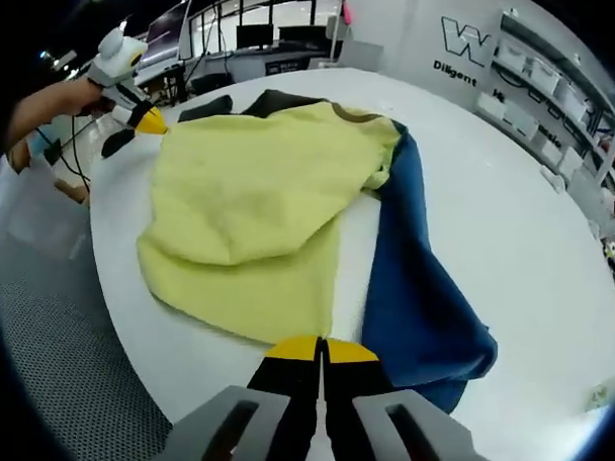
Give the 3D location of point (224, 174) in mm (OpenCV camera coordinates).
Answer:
(-88, -60, 208)

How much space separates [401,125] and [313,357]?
29.3 centimetres

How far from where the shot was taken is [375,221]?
0.623ft

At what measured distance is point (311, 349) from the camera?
0.087 m

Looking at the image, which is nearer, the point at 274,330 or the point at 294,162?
the point at 274,330

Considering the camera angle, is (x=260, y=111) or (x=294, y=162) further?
(x=260, y=111)

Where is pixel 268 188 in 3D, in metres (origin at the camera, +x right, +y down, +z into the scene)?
(-0.034, -0.037, 0.182)

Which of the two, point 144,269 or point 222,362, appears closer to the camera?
point 222,362

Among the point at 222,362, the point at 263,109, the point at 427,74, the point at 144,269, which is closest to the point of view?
the point at 222,362

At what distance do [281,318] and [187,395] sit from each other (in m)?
0.090

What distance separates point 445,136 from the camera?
354 mm

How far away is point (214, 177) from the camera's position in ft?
0.671

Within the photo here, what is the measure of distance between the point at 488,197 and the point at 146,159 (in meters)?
0.547

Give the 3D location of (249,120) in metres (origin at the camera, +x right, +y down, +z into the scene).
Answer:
(-0.086, -0.161, 0.276)

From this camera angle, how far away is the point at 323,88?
49.2cm

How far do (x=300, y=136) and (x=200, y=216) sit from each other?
0.571 feet

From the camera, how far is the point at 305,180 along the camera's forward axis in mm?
190

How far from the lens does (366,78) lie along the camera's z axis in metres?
0.682

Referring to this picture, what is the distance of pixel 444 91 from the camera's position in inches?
65.85

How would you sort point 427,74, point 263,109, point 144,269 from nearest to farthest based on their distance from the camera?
point 144,269
point 263,109
point 427,74

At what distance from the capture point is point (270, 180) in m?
0.194

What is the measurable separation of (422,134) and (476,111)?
179.3 cm

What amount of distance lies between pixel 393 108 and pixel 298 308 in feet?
1.644
